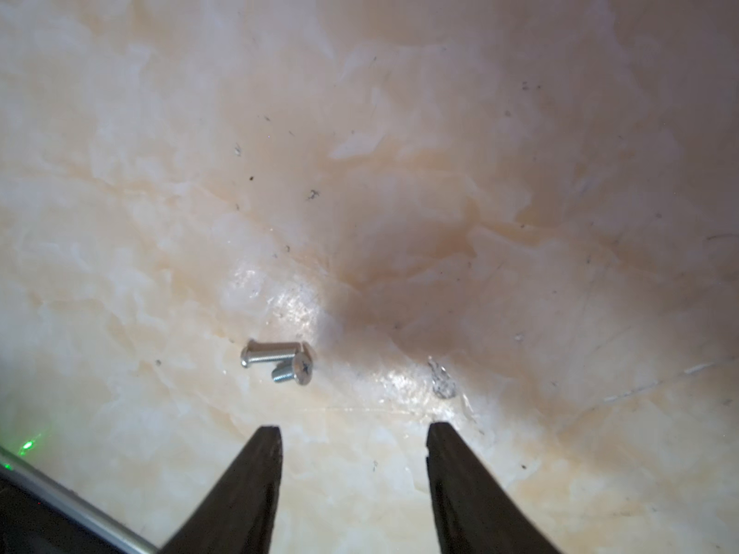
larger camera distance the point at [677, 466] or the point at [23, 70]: the point at [677, 466]
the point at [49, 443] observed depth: 14.2 centimetres
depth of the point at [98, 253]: 12.1 centimetres
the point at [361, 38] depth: 10.1 centimetres
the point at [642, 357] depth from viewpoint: 12.1 centimetres
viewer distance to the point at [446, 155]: 10.8 centimetres
